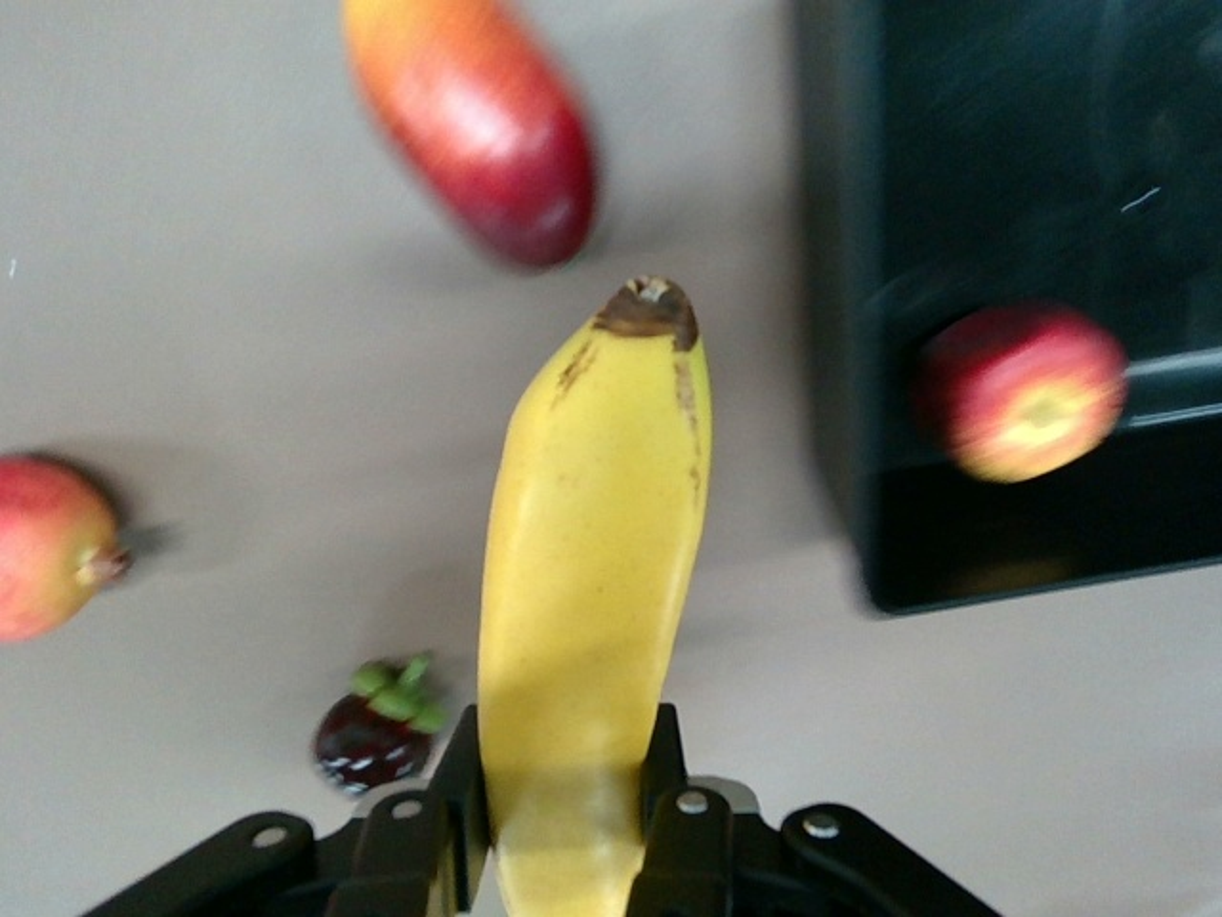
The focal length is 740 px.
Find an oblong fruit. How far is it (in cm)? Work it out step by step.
Pixel: (476, 121)
Edge pixels: (409, 167), (549, 55)
Apparent size = √((549 - 409)² + (167 - 55)²) = 179 px
True size ≈ 6.2 cm
Distance from the camera = focal length · true size / apparent size = 740 · 6.2 / 179 = 25.6 cm
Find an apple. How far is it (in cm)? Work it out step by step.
Pixel: (1020, 392)
Edge pixels: (980, 312), (1069, 461)
Apparent size = √((1069 - 980)² + (461 - 312)²) = 174 px
True size ≈ 7.1 cm
Distance from the camera = focal length · true size / apparent size = 740 · 7.1 / 174 = 30.2 cm
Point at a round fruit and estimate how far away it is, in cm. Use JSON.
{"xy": [48, 547], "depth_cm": 30.7}
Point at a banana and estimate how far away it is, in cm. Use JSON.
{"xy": [583, 593], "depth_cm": 12.0}
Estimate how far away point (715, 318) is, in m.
0.34
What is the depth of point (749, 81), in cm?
29.3
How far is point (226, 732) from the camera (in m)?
0.42
